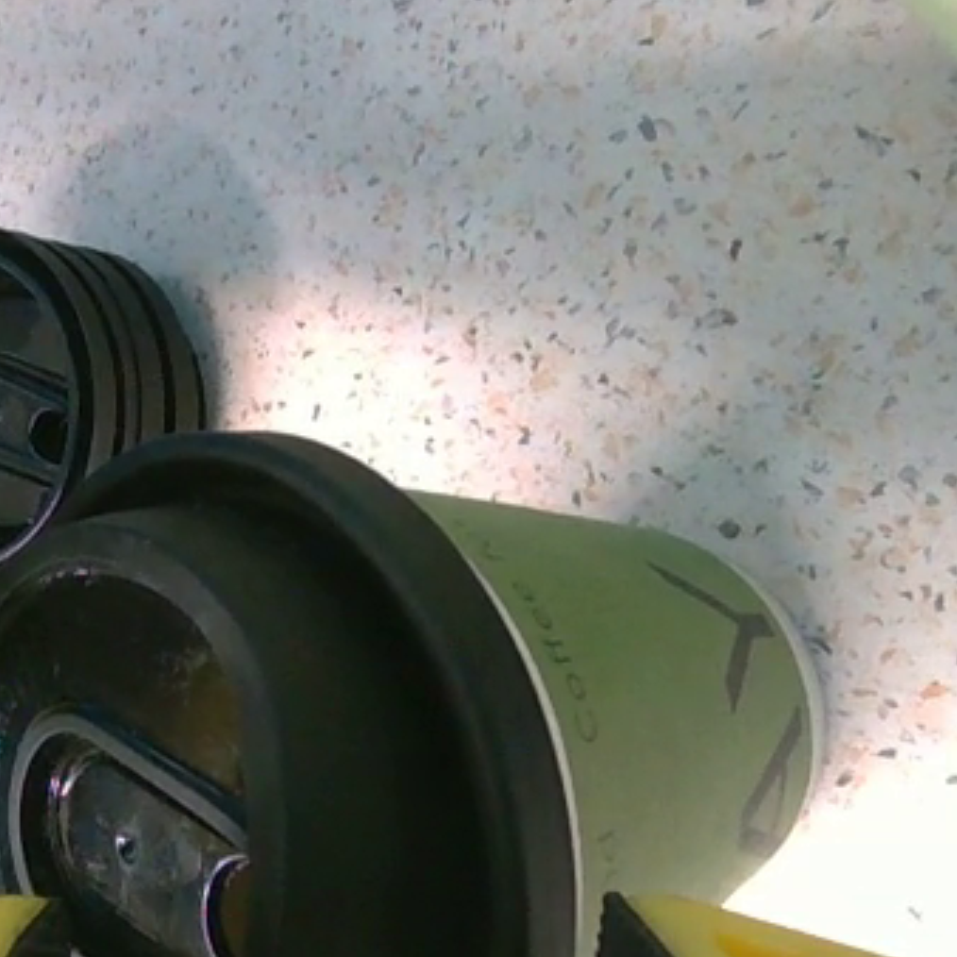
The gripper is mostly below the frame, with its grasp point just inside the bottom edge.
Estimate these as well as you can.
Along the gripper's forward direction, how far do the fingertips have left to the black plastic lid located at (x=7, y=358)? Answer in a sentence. Counting only the direction the gripper points, the black plastic lid located at (x=7, y=358) is ahead of the jaw tips by 0.205 m.
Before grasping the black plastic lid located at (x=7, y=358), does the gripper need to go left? yes
